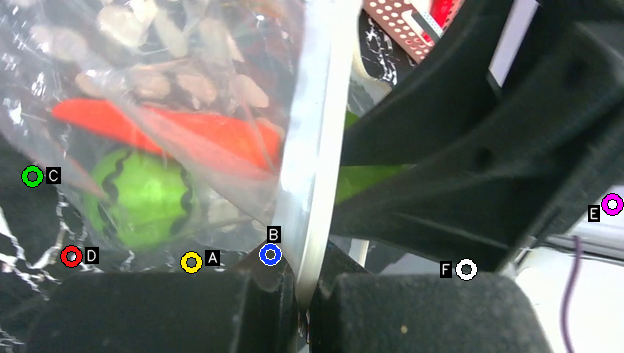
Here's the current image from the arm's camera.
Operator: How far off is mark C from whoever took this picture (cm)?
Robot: 25.7 centimetres.
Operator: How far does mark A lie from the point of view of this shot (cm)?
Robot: 34.2 centimetres.
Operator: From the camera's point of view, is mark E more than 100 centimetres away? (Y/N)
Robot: N.
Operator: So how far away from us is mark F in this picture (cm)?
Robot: 13.9 centimetres.
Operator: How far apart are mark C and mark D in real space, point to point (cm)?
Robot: 7.5 centimetres.
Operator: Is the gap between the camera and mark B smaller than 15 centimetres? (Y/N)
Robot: Y.
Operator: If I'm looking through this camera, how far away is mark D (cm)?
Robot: 27.8 centimetres.
